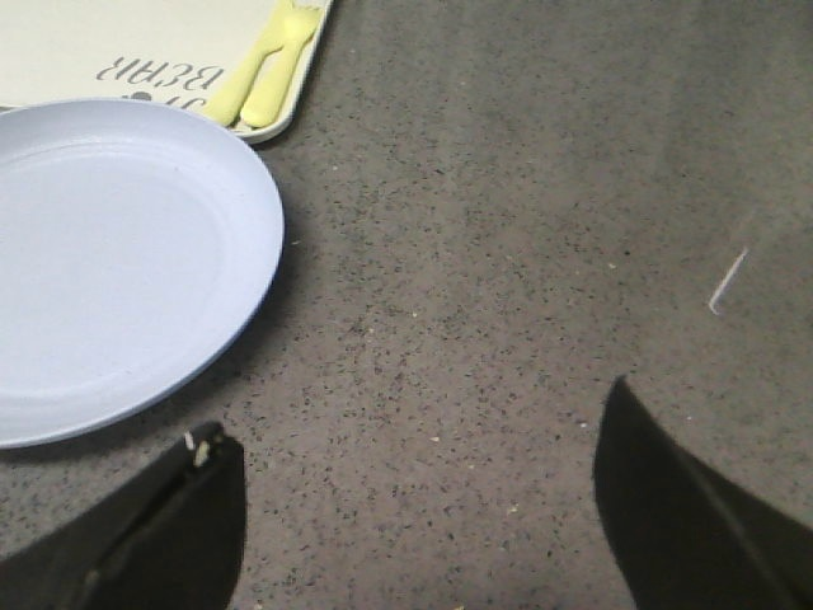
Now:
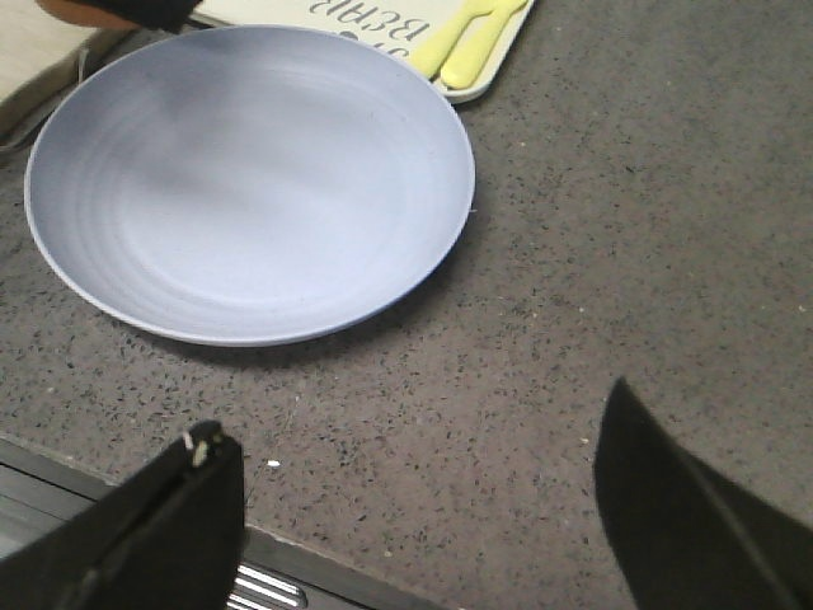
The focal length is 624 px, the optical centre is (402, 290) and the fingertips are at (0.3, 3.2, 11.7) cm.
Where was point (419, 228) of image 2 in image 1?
[240, 272]
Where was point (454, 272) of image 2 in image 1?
[286, 307]
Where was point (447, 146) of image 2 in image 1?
[255, 186]
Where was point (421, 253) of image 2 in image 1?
[243, 298]
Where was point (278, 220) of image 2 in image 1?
[89, 298]
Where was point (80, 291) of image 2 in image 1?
out of view
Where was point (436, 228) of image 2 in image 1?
[254, 270]
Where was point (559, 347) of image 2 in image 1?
[399, 356]
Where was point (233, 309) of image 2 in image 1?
[55, 401]
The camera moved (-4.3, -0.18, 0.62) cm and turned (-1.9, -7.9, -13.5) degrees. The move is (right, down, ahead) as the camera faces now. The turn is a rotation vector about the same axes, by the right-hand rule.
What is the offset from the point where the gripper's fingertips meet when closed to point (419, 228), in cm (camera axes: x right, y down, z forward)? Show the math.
Match in image 1: (240, 272)
Lens distortion: small
With the camera's turn undone = (240, 272) rotated by (1.9, 7.9, 13.5) degrees = (339, 226)
Shift in x = 339 - 419 = -80 px
Pixels from centre = 339 - 402 = -63 px
Depth = (focal length * move right - pixels from centre * move ahead) / shift = (624 * (-4.3) - (-63) * 0.62) / (-80) = (-2683.2 - (-39.06)) / (-80) = -2644.14 / (-80) = 33.1 cm
Right of the camera = (x - centre x) * depth / focal length = (419 - 402) * 33.1 / 624 = 0.9 cm
Down from the camera = (y - centre y) * depth / focal length = (228 - 290) * 33.1 / 624 = -3.3 cm
Offset = (right, down, depth) - fingertips = (0.9, -3.3, 33.1) - (0.3, 3.2, 11.7) = (0.6, -6.5, 21.4) cm
Between the fingers? no
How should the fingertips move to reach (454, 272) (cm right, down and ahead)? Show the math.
Match in image 1: (286, 307)
Lens distortion: small
With the camera's turn undone = (286, 307) rotated by (1.9, 7.9, 13.5) degrees = (374, 269)
Shift in x = 374 - 454 = -80 px
Pixels from centre = 374 - 402 = -28 px
Depth = (focal length * move right - pixels from centre * move ahead) / shift = (624 * (-4.3) - (-28) * 0.62) / (-80) = (-2683.2 - (-17.36)) / (-80) = -2665.84 / (-80) = 33.3 cm
Right of the camera = (x - centre x) * depth / focal length = (454 - 402) * 33.3 / 624 = 2.8 cm
Down from the camera = (y - centre y) * depth / focal length = (272 - 290) * 33.3 / 624 = -1.0 cm
Offset = (right, down, depth) - fingertips = (2.8, -1.0, 33.3) - (0.3, 3.2, 11.7) = (2.5, -4.2, 21.6) cm
Between the fingers? no
